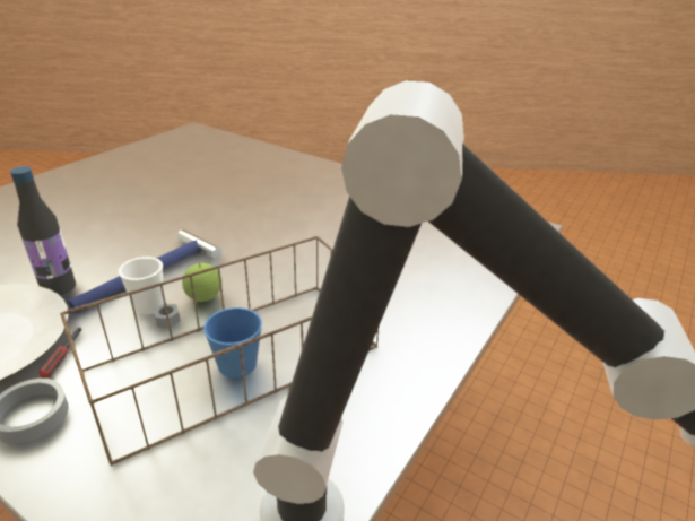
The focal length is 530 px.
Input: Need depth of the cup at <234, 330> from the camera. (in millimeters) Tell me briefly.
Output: The camera is 819 millimetres from the cup at <234, 330>.
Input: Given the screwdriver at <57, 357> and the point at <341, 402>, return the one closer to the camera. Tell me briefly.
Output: The point at <341, 402> is in front.
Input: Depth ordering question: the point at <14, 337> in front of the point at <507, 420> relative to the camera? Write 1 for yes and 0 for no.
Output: 1
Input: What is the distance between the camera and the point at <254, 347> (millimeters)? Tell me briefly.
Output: It's 770 millimetres away.
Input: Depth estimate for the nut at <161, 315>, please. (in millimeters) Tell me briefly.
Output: 876 millimetres from the camera.
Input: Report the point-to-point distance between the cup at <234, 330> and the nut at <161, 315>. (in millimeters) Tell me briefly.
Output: About 147 millimetres, straight-line.
